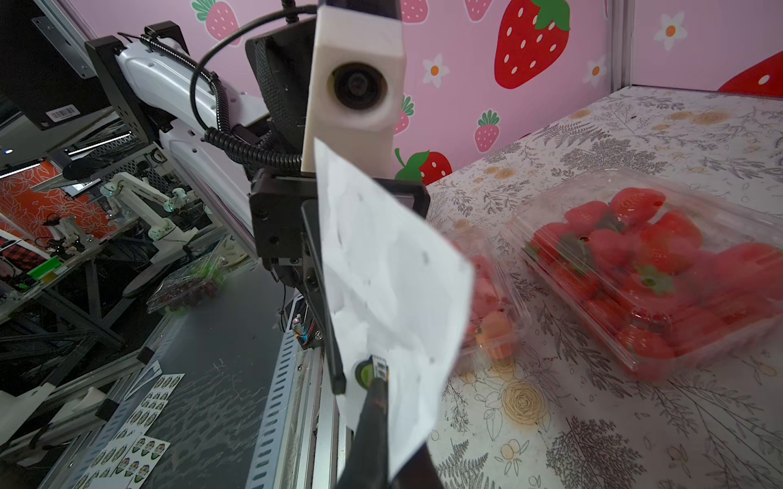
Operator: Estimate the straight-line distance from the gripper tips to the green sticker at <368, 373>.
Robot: roughly 0.6 inches
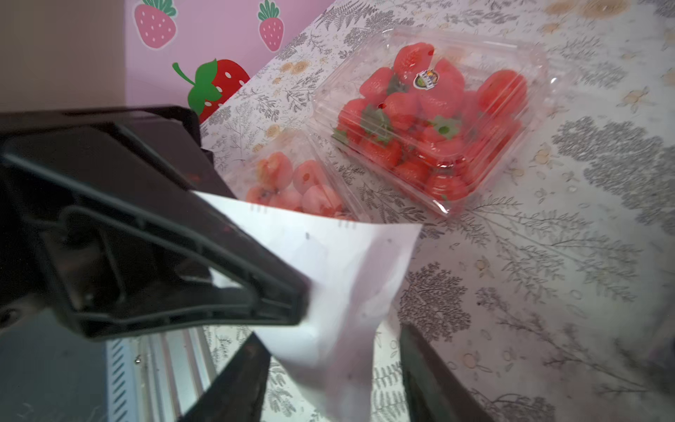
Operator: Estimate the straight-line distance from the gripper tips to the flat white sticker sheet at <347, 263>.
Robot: roughly 1.9 inches
